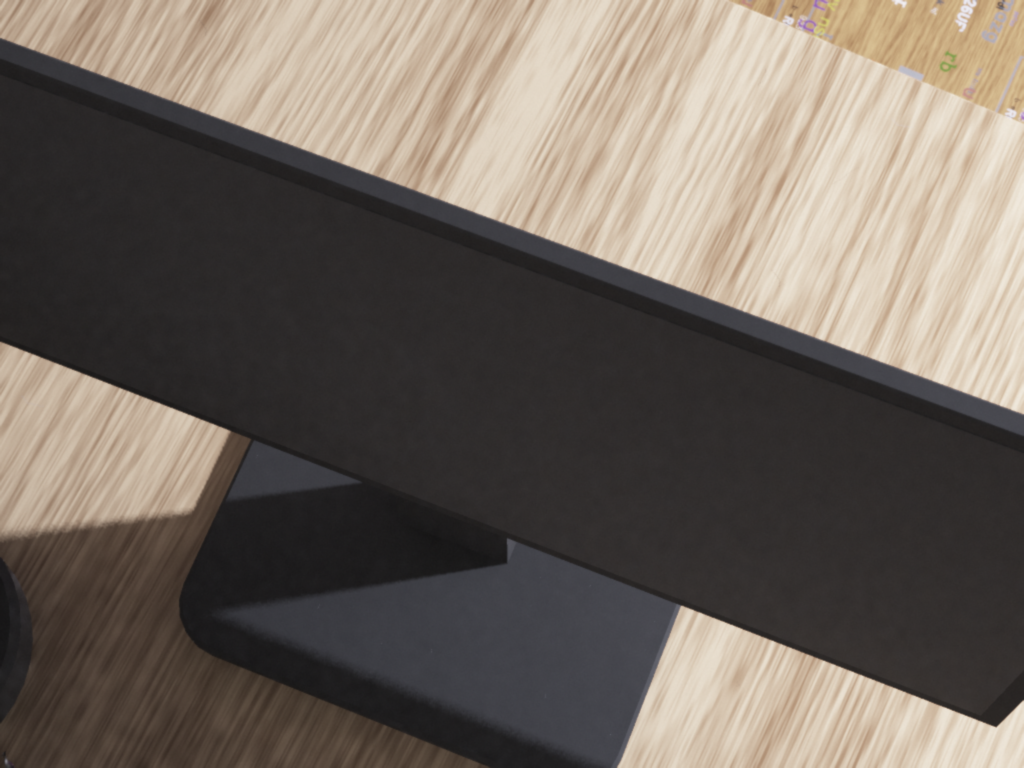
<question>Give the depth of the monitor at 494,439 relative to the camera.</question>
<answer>Around 85.2 centimetres.</answer>
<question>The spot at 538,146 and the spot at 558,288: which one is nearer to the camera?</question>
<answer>The spot at 558,288.</answer>
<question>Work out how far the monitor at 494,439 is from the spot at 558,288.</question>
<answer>Around 17.1 centimetres.</answer>
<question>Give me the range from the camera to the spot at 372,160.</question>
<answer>Around 113.4 centimetres.</answer>
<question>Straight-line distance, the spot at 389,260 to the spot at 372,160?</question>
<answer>Around 41.7 centimetres.</answer>
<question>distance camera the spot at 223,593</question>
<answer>Around 104.5 centimetres.</answer>
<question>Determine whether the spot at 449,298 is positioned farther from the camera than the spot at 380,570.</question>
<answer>No.</answer>
